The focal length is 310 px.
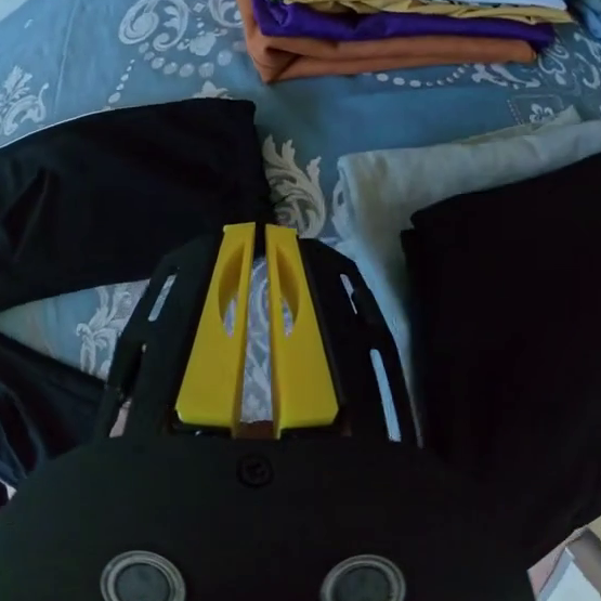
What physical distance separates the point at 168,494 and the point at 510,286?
198 millimetres

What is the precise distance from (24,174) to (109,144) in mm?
179

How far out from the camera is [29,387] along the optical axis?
0.952ft

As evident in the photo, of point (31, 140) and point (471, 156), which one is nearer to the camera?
point (471, 156)

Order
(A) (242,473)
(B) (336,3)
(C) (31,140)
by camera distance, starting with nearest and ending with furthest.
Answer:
(A) (242,473)
(B) (336,3)
(C) (31,140)

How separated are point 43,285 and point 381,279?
0.37 meters

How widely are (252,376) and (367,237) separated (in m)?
0.15

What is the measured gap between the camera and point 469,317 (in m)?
0.17

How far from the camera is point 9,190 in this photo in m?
0.29

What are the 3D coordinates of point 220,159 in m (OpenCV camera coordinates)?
(-0.073, -0.129, 0.255)

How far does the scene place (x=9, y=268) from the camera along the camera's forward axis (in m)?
0.29

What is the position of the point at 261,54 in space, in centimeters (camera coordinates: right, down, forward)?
(-2.9, -21.8, 21.4)

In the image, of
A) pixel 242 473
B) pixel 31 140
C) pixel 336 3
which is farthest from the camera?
pixel 31 140

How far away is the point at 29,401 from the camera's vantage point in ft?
0.95

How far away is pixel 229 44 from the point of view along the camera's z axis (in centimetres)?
25.8

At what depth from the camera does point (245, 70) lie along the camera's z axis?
25.8 centimetres

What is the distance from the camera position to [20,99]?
0.30 metres

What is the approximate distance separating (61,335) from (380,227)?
36.1 cm

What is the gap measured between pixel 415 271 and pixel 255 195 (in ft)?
0.50

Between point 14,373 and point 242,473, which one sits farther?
point 14,373

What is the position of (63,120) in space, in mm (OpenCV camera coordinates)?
(-329, -237, 288)

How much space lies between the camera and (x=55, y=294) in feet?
0.95

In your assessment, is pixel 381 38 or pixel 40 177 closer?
pixel 381 38
